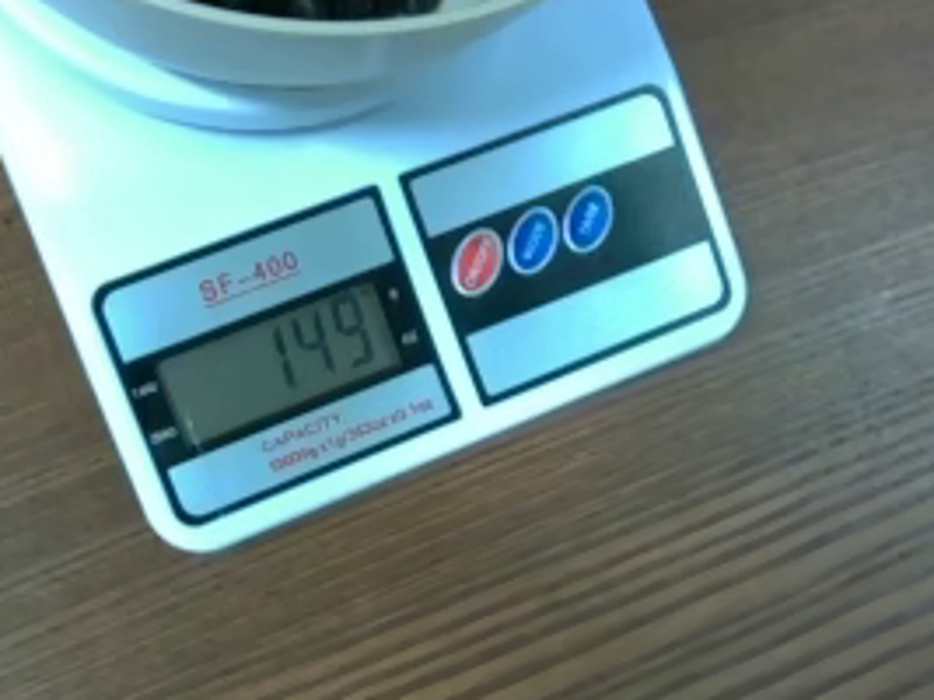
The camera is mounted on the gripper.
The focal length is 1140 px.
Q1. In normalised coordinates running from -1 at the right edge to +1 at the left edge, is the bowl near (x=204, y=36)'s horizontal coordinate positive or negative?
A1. Positive.

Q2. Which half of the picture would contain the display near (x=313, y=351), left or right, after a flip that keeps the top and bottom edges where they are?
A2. Right.

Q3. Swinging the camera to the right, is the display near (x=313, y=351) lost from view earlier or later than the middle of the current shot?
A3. Earlier.

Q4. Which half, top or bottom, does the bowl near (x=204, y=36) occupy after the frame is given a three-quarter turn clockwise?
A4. Bottom.

